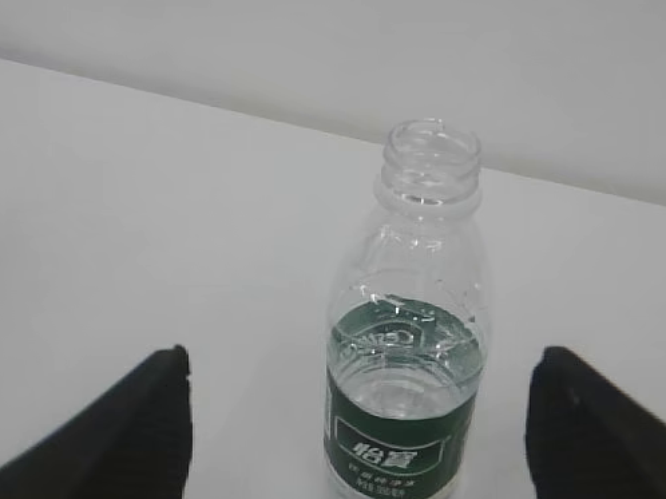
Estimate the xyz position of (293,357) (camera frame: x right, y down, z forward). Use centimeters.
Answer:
(-2.1, 5.8, 35.7)

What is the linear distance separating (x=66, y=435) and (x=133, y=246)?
35.1cm

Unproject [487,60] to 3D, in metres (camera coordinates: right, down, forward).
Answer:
(0.113, -0.138, 0.474)

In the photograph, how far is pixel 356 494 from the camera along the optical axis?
273mm

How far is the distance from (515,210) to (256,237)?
18.6 centimetres

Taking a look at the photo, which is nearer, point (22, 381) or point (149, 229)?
point (22, 381)

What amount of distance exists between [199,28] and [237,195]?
0.170 metres

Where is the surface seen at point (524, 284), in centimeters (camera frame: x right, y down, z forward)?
(12.0, 2.2, 40.6)

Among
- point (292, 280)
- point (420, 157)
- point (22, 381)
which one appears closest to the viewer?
point (420, 157)

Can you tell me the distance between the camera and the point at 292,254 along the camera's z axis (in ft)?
1.391

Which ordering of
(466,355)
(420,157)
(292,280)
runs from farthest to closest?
(292,280), (466,355), (420,157)

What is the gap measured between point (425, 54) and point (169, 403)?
0.430 meters

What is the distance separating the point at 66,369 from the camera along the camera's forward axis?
13.70 inches

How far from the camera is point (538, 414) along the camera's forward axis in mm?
113

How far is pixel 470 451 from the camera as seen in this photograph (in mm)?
314

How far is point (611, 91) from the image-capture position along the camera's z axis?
45.5cm

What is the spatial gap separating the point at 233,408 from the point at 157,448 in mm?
235

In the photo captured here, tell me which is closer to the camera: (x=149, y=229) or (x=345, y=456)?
(x=345, y=456)

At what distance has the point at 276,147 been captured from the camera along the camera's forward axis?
0.524 meters

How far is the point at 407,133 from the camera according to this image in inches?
7.93

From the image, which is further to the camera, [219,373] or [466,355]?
[219,373]

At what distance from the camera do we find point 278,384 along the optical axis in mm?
343

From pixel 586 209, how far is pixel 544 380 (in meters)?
0.394
